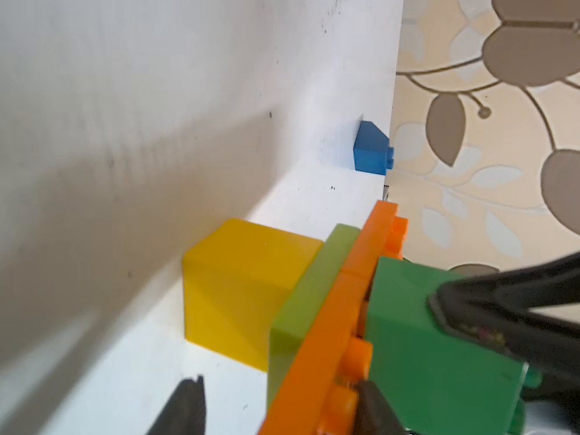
end-effector offset to the green brick at pixel column 440, row 368	right by 42 millimetres; up by 2 millimetres; forward by 7 millimetres
